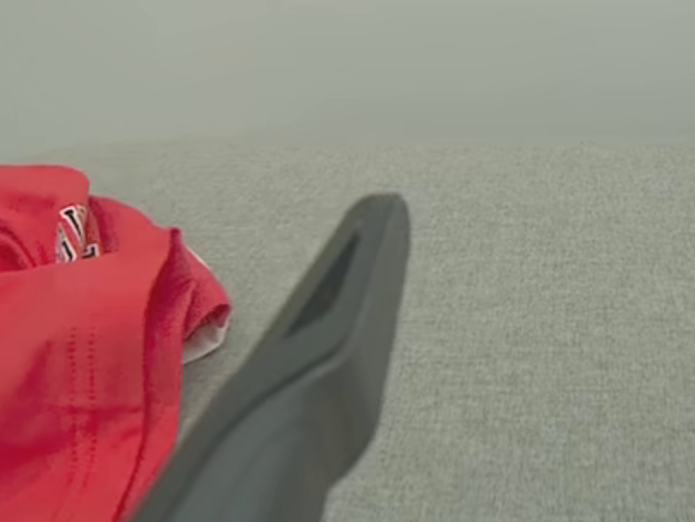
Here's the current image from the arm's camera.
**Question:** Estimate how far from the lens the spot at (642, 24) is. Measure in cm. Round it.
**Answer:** 65 centimetres

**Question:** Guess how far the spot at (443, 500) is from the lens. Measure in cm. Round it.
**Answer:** 24 centimetres

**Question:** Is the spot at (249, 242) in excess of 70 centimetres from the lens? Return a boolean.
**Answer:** false

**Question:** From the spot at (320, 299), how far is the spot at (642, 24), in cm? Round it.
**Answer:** 63 centimetres

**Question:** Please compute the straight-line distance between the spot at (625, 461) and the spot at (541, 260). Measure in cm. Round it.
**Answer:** 11 centimetres

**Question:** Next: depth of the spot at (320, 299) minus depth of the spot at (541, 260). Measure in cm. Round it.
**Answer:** -23 centimetres

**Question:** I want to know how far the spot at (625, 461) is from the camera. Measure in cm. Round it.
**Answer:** 23 centimetres

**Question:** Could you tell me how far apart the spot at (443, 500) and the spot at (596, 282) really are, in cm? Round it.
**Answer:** 11 centimetres

